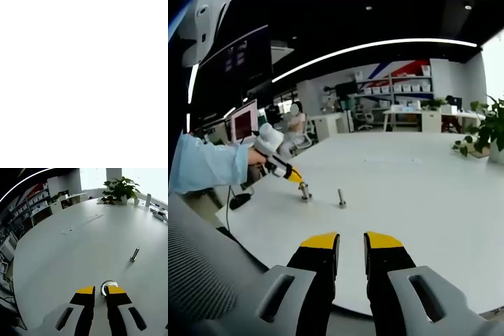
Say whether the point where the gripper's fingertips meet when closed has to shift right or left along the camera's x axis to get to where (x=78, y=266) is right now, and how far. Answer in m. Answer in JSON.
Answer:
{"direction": "left", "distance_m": 0.041}

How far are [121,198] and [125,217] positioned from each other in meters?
0.373

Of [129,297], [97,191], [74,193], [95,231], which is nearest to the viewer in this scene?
[129,297]

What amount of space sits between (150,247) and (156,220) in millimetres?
416

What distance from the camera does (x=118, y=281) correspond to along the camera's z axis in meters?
0.178

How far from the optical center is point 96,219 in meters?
0.428

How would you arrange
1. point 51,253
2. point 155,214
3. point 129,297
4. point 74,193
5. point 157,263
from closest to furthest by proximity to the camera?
1. point 129,297
2. point 157,263
3. point 51,253
4. point 155,214
5. point 74,193

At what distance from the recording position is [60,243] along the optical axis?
1.113ft

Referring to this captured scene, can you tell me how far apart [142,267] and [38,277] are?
1.252 ft

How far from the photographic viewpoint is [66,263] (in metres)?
0.258

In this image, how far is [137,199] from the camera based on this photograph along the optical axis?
554mm

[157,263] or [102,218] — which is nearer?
[157,263]

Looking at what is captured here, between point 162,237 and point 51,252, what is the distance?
58.3 centimetres

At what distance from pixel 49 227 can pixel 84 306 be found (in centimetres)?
56.0

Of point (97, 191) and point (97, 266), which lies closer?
point (97, 266)

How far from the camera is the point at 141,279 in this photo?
6.21 inches

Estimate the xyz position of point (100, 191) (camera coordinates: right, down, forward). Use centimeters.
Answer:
(52.9, -256.4, 231.0)

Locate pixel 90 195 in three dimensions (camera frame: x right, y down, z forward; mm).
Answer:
(152, -2750, 2867)

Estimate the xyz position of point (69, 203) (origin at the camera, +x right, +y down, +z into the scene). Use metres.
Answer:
(-0.865, -2.428, 3.172)

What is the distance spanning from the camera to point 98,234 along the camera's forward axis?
1.063ft

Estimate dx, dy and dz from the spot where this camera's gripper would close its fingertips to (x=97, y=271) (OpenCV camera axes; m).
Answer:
(0.016, 0.005, 0.092)

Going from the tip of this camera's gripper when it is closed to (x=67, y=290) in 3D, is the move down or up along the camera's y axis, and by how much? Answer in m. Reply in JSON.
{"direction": "down", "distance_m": 0.058}

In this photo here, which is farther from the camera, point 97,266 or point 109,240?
point 109,240

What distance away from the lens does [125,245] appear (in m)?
0.253

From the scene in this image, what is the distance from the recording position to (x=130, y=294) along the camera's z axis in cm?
14.4

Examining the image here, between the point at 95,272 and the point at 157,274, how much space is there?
8.37 inches

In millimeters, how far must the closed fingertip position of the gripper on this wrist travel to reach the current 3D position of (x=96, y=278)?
83
